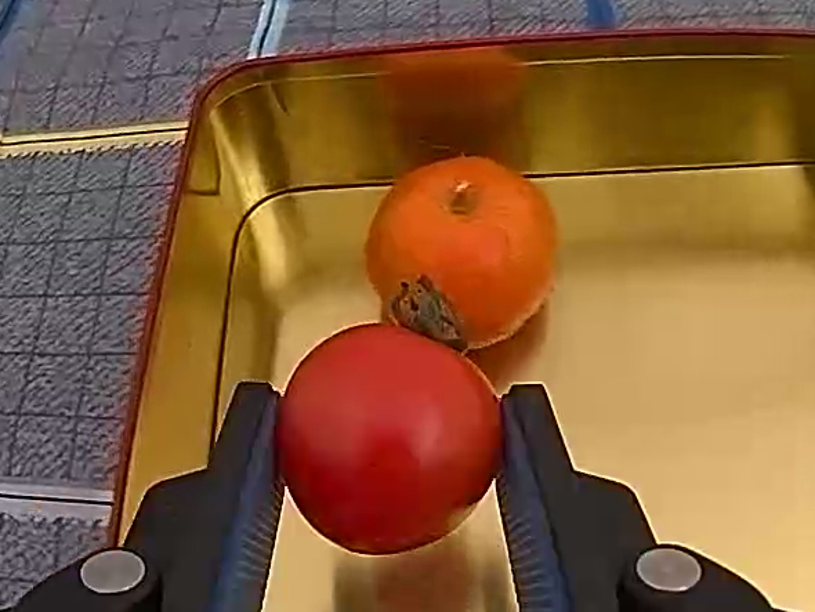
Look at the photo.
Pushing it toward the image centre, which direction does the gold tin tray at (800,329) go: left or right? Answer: left
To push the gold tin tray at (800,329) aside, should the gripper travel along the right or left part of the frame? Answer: right
